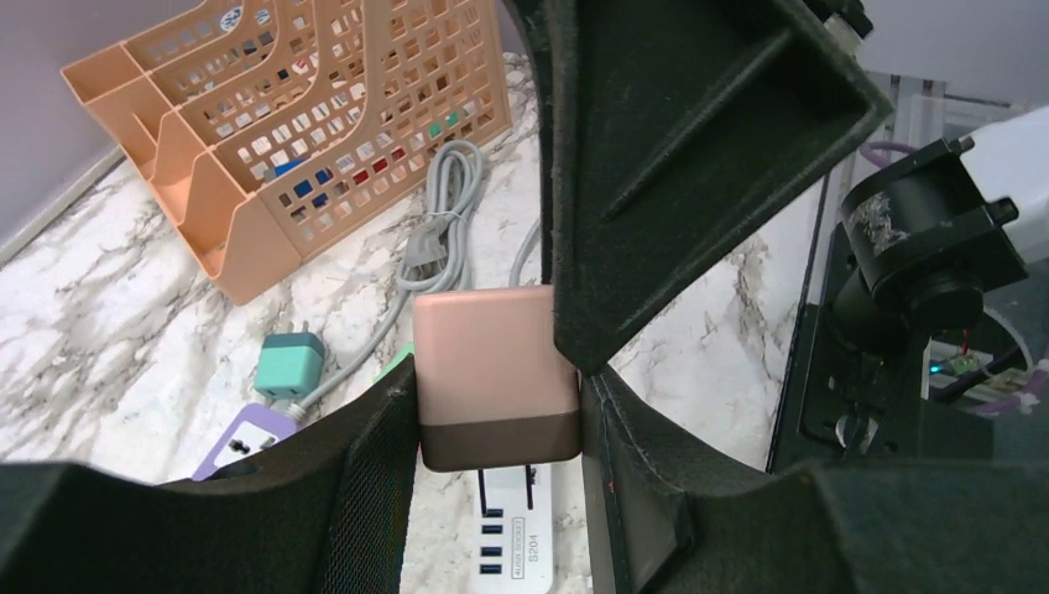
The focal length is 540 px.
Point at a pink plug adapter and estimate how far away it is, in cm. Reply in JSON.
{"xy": [491, 363], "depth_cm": 12.9}
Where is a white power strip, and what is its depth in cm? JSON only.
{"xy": [521, 535], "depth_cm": 31.8}
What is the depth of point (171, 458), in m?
0.395
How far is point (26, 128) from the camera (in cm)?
53.6
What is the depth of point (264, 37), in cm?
58.6
